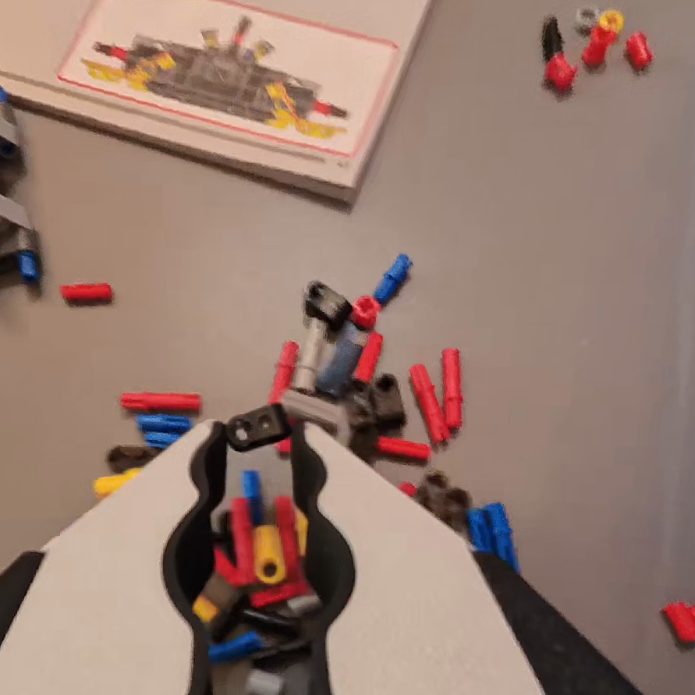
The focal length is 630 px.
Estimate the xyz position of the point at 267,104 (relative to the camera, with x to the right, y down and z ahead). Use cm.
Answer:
(-2.9, -7.5, 23.0)

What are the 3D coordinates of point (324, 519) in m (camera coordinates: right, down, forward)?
(-0.004, 0.029, 0.098)

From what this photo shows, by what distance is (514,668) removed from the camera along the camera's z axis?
0.237 ft

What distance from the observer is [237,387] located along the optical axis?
0.188 meters

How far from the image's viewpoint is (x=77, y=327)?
19.2cm

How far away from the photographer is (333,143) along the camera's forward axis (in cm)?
22.4

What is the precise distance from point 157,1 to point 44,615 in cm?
23.1

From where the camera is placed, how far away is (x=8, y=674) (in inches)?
2.50

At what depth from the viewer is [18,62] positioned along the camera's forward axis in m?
0.231

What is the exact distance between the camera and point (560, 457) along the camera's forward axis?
18.6cm

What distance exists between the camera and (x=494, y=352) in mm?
199

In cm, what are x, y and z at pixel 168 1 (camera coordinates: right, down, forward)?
(-6.5, -11.4, 24.7)

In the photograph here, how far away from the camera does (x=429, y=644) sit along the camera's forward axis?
0.074 meters
